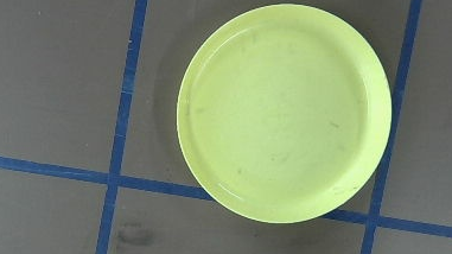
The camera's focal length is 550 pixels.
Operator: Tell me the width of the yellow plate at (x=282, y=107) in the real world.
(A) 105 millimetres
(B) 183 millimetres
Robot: B
